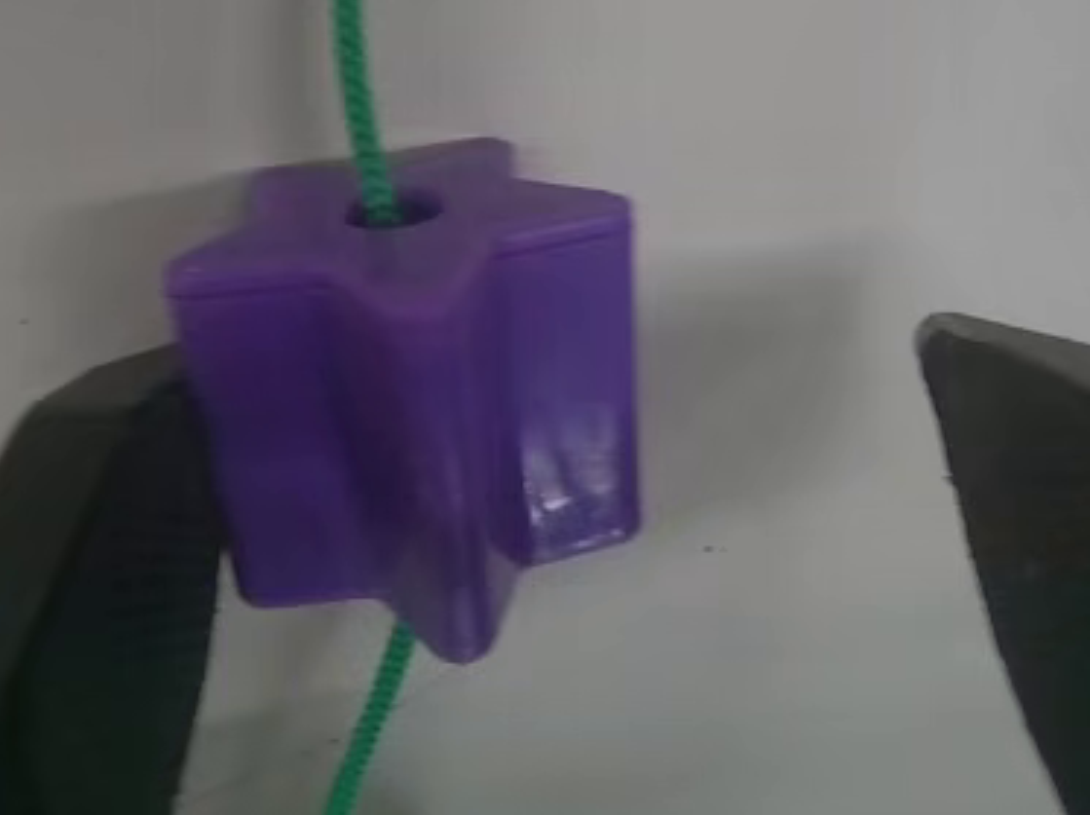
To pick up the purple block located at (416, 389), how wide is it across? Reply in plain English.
Width-wise, the purple block located at (416, 389) comes in at 3.2 cm.

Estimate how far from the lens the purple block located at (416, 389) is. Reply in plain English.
The purple block located at (416, 389) lies at roughly 7.7 cm from the camera.

